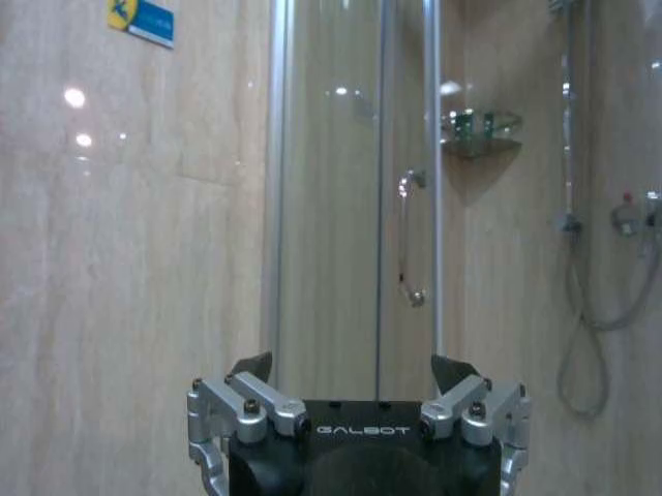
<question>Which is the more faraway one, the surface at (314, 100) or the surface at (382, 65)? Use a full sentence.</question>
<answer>Seen from the camera, of the surface at (314, 100) and the surface at (382, 65) the further one is the surface at (314, 100).</answer>
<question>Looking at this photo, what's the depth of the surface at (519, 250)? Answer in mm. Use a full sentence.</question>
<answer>The camera sees the surface at (519, 250) at a depth of 1158 mm.</answer>
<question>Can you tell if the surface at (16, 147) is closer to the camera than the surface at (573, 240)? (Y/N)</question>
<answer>Y</answer>
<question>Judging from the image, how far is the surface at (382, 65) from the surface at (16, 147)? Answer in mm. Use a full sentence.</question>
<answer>A straight line from the surface at (382, 65) to the surface at (16, 147) would be 639 mm long.</answer>
